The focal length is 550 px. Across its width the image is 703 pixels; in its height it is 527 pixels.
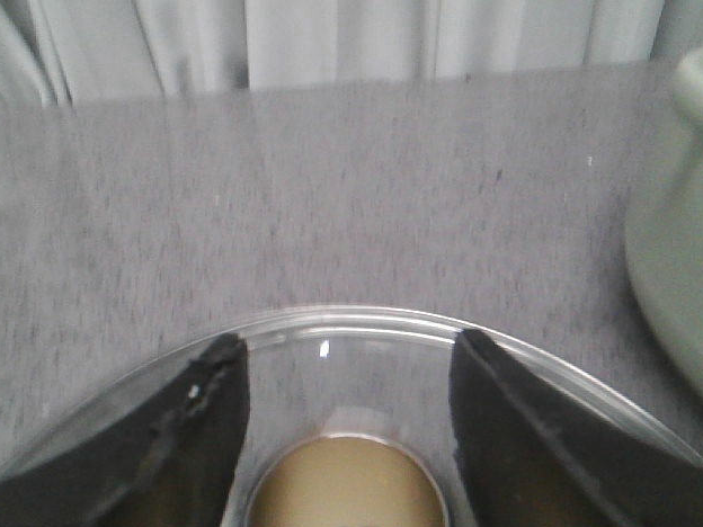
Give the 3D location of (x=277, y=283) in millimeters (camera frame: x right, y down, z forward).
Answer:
(-36, 10, 274)

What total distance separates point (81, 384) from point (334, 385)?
0.100 metres

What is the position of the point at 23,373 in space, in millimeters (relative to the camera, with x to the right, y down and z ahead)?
(-133, 44, 228)

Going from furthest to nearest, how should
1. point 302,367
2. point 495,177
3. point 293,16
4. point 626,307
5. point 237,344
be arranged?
1. point 293,16
2. point 495,177
3. point 626,307
4. point 302,367
5. point 237,344

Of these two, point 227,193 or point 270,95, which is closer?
point 227,193

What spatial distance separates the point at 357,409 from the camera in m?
0.209

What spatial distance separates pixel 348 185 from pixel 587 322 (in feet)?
0.561

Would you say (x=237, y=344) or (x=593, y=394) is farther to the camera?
(x=593, y=394)

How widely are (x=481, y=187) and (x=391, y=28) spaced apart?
0.228 m

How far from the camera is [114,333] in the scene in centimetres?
24.6

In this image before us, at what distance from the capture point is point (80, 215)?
330 millimetres

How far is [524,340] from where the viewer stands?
0.236 metres

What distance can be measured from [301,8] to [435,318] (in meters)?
0.337

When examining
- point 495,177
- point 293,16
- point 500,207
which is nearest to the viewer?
point 500,207

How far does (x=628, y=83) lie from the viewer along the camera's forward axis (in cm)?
51.0

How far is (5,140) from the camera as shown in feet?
1.378

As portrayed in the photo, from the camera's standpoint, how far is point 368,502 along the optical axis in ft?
0.384

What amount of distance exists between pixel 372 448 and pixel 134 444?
6.7 cm

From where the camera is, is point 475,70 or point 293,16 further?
point 475,70

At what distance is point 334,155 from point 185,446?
0.336 meters

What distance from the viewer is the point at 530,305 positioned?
0.257 metres

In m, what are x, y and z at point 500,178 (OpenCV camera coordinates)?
(0.098, -0.056, 0.362)

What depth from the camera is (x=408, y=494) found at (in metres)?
0.118
